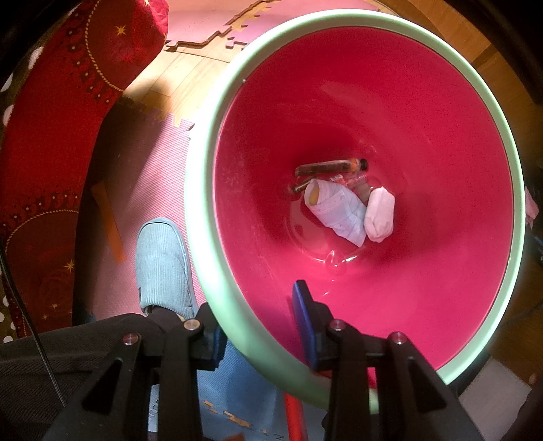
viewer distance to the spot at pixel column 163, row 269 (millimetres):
313
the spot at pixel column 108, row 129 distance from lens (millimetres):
408
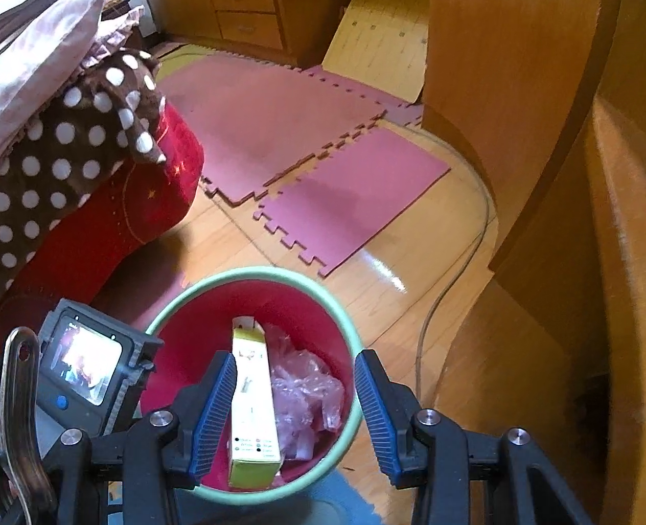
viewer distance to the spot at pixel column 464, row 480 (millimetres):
55
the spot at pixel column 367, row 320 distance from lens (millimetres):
574
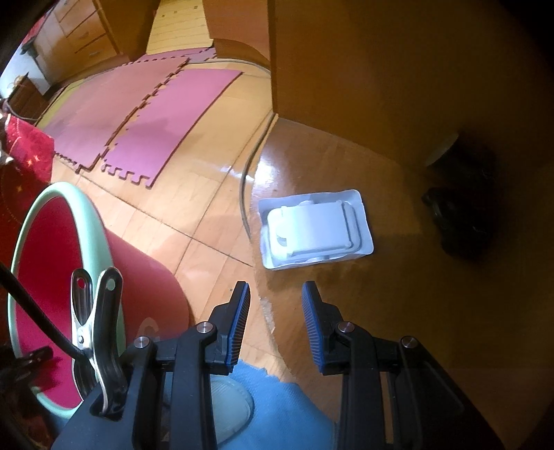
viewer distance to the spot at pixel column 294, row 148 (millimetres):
288
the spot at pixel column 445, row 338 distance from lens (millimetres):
205
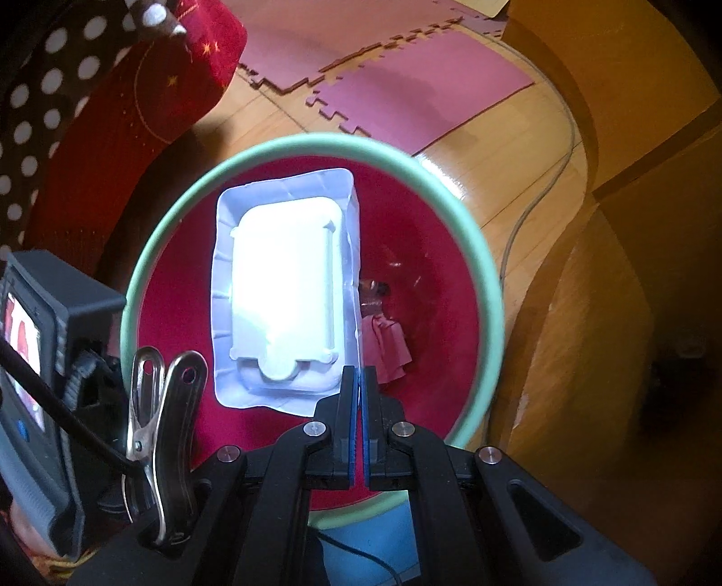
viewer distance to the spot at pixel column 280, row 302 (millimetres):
132
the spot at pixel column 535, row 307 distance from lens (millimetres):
298
